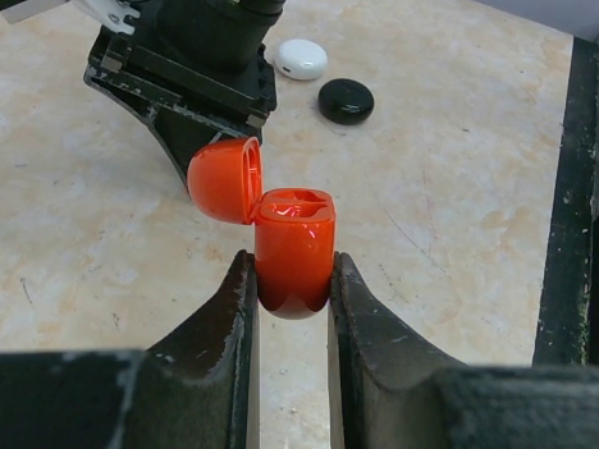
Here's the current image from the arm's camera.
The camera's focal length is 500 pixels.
farther target (the spot at pixel x=572, y=149, the spot at pixel x=306, y=257)	the spot at pixel x=572, y=149
depth reading for the spot at pixel x=352, y=303	0.107 m
more distant: the spot at pixel x=165, y=166 or the spot at pixel x=341, y=119	the spot at pixel x=341, y=119
farther target (the spot at pixel x=461, y=28, the spot at pixel x=31, y=218)	the spot at pixel x=461, y=28
the spot at pixel x=352, y=303 / the spot at pixel x=306, y=257 distance	0.017 m
